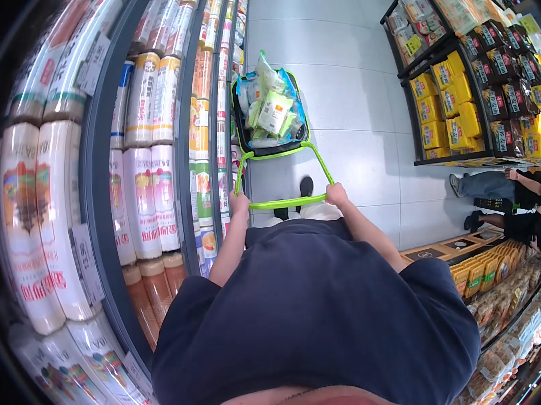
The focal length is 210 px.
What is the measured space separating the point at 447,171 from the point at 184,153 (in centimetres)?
220.1

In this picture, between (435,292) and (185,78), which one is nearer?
(435,292)

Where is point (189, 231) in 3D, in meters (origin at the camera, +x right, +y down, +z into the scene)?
(-0.210, 0.074, 0.504)

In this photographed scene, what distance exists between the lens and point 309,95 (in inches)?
61.11

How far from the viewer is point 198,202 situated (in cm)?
73.8

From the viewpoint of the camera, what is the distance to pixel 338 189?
64.2 centimetres

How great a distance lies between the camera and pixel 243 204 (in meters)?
0.63

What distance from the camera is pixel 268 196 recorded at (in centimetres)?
151.3

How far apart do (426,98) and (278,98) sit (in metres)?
1.34

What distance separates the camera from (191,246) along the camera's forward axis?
0.52 m

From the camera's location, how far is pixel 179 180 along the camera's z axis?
0.48 metres

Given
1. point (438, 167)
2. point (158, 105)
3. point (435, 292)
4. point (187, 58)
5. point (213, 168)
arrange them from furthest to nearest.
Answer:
point (438, 167)
point (213, 168)
point (187, 58)
point (158, 105)
point (435, 292)

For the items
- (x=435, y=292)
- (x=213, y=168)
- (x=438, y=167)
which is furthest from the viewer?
(x=438, y=167)

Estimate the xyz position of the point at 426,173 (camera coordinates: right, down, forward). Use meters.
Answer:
(1.428, -0.265, 1.501)

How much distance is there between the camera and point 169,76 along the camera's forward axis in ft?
1.41

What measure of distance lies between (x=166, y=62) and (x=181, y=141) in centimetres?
23.4

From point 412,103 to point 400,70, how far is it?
376 millimetres

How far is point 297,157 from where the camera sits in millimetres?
1481

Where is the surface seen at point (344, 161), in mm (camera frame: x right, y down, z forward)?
(586, -330, 1550)

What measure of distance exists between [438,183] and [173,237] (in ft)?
6.96

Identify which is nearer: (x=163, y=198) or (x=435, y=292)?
(x=435, y=292)

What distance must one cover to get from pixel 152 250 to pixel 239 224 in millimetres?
261

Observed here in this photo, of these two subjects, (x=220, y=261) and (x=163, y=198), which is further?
(x=220, y=261)
